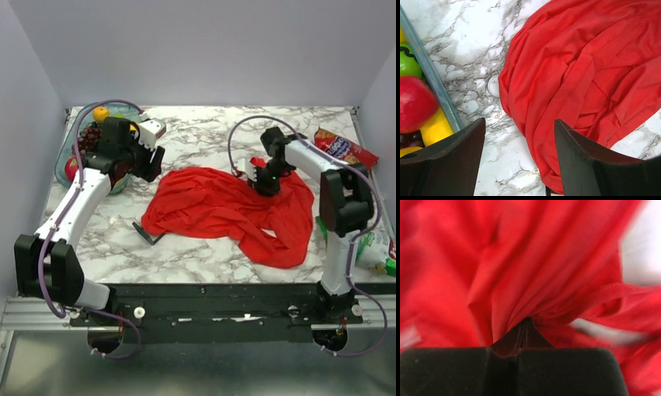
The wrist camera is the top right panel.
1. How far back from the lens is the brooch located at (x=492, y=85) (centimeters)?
33.0 cm
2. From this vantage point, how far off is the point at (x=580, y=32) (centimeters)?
30.4 cm
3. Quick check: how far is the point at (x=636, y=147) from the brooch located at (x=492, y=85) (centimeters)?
28.3 cm
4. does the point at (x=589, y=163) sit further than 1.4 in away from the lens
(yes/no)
yes
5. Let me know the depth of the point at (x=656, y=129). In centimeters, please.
32.4 cm
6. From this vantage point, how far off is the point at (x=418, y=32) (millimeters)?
333 mm
